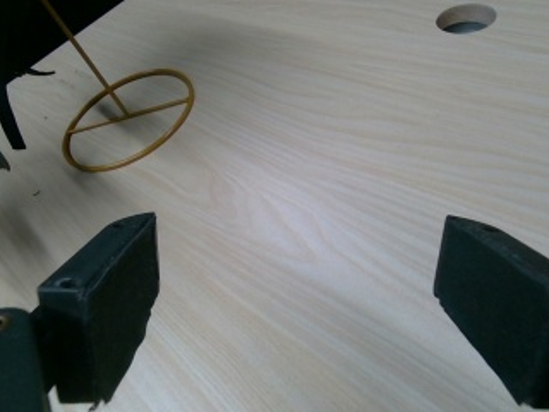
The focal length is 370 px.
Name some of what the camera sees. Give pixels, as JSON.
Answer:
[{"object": "thin yellow wire ring", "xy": [129, 119]}]

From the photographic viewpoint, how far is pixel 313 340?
0.705ft

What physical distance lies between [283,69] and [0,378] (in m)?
0.38

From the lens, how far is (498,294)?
0.08 meters

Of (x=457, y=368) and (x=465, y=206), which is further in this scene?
(x=465, y=206)

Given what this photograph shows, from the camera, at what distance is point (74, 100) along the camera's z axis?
1.537 feet

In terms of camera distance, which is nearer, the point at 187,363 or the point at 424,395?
the point at 424,395

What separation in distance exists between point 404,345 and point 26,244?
12.79 inches

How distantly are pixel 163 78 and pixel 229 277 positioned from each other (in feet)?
0.95

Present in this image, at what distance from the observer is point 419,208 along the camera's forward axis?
0.810ft

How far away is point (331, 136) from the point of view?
308 millimetres

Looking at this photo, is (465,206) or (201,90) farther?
(201,90)

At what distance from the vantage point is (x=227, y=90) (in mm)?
388

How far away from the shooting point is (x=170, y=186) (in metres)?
0.32

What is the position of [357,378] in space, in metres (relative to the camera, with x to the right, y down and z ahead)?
(0.044, 0.091, 0.197)

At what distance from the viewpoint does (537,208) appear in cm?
22.6

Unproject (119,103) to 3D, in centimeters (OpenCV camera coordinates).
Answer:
(-16.6, -10.9, 39.2)

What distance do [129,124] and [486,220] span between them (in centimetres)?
34.8
